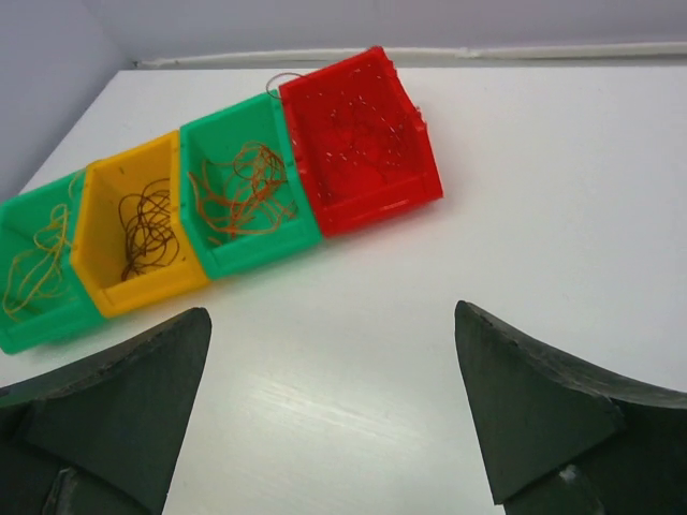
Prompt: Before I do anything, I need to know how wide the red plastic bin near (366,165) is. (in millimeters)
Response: about 119 mm

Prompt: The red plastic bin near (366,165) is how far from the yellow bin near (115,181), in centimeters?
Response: about 29.6 cm

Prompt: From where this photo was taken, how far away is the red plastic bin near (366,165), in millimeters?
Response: about 459 mm

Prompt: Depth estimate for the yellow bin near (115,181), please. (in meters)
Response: about 0.495 m

